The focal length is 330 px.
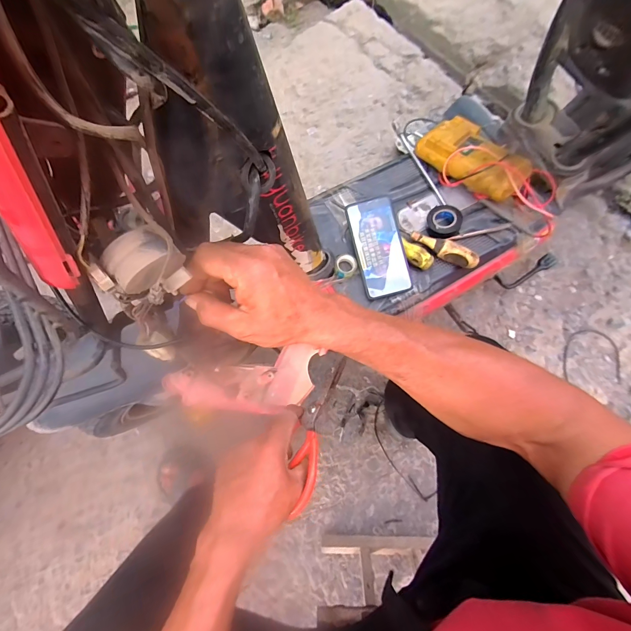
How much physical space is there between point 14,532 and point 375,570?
2.750 feet

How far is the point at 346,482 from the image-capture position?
798 millimetres

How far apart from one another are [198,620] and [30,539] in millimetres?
788

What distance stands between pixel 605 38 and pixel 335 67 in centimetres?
101.3

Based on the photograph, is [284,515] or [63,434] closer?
[284,515]

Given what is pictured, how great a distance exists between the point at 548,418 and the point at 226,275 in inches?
11.56

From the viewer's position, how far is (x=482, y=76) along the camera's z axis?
126.4 centimetres

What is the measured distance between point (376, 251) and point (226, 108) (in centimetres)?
37.0

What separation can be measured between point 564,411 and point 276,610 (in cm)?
78.4

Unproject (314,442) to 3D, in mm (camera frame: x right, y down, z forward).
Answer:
(-1, 144, 372)

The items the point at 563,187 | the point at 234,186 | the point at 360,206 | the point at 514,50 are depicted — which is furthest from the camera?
the point at 514,50

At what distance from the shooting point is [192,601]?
0.935 feet

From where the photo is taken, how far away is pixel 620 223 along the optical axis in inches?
41.72

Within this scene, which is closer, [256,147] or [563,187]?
[256,147]

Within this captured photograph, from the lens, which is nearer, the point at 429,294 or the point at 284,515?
the point at 284,515

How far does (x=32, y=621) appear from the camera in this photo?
2.359 ft

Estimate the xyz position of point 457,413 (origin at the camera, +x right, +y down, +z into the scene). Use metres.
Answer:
(0.133, 0.092, 0.305)

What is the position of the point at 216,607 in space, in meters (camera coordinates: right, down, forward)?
(-0.085, 0.251, 0.281)

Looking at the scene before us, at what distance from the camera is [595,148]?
52.6 centimetres

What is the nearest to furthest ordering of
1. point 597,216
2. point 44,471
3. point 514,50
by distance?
point 44,471, point 597,216, point 514,50

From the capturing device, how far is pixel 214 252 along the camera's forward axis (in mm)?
257

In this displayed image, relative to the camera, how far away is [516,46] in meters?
1.21

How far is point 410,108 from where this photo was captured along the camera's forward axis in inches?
44.96
